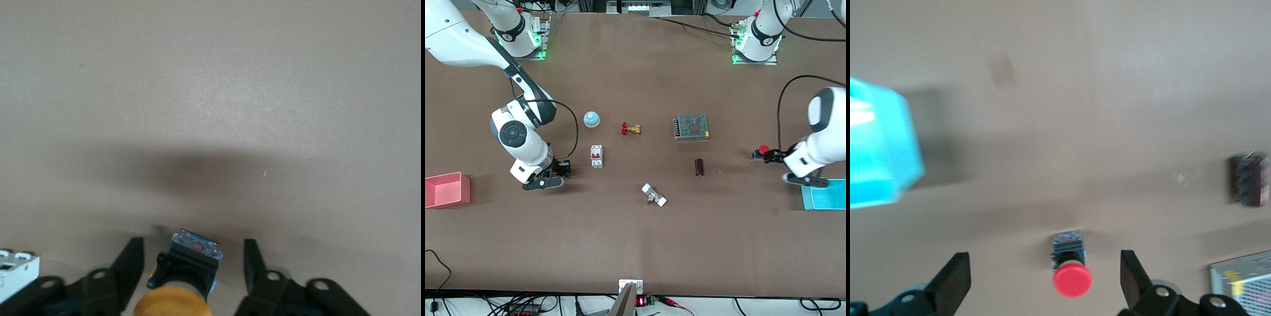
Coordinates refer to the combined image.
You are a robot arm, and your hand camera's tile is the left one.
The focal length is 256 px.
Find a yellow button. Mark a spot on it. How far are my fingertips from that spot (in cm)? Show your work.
Where the fingertips would meet: pixel (195, 251), depth ≈ 16.4 cm
Yellow button: pixel (177, 299), depth ≈ 11.5 cm
Ahead = object depth - fingertip depth = 11.5 - 16.4 = -4.9 cm
Right of the fingertips ≈ -0.5 cm
Down from the fingertips ≈ 0.4 cm
Total distance = √(ahead² + right² + down²) = √((-4.9)² + (-0.5)² + 0.4²) = 4.9 cm
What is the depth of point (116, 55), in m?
0.180
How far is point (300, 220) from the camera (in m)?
0.185
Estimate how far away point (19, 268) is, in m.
0.175
